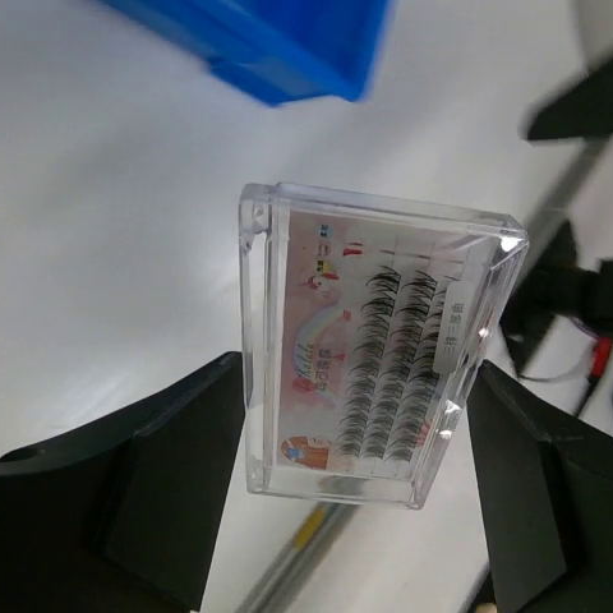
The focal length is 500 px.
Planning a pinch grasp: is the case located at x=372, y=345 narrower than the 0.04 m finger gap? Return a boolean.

false

